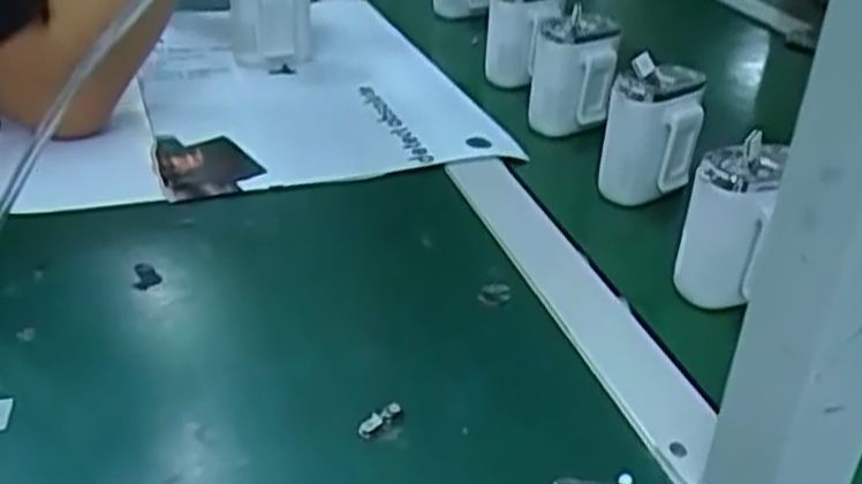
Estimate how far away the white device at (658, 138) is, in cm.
59.3
